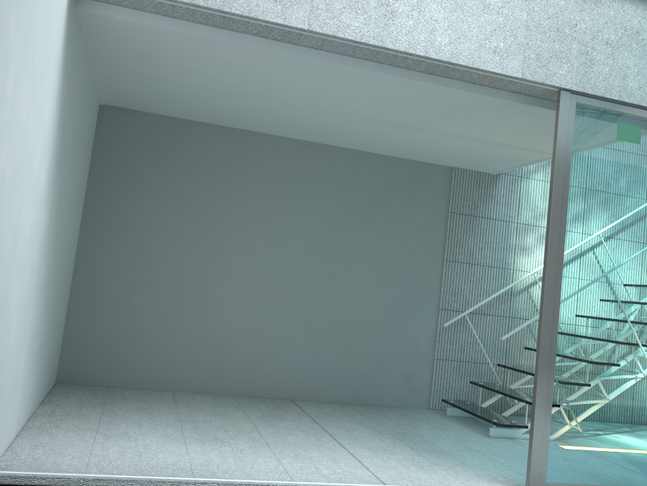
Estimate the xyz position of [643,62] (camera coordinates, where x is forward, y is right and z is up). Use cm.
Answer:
(342, 174, 98)

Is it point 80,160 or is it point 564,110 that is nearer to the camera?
point 564,110

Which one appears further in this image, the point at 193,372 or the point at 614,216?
the point at 193,372

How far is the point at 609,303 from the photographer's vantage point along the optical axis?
334cm

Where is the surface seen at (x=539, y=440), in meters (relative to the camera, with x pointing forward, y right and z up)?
(3.18, 1.07, -0.98)

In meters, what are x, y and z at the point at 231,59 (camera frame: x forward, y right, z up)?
(3.29, -0.49, 0.97)

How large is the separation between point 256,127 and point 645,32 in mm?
2621

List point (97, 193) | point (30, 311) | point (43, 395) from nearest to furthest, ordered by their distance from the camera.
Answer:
point (30, 311), point (43, 395), point (97, 193)

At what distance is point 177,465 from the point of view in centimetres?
289

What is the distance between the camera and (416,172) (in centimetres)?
522

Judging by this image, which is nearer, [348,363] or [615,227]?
[615,227]

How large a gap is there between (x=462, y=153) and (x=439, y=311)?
132cm

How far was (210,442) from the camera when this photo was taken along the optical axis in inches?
132

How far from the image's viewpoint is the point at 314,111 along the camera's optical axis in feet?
13.5

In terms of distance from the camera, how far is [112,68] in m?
3.67

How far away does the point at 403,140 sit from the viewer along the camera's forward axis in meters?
4.59

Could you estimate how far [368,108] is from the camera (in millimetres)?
3886

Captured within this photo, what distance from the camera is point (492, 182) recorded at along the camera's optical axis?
212 inches

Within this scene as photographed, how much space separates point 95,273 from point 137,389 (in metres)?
0.88

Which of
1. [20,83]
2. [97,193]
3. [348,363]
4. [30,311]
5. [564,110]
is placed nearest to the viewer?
[20,83]

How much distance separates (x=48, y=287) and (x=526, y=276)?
12.3 ft

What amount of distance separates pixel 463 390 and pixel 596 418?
201 cm

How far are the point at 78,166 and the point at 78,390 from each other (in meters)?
1.51
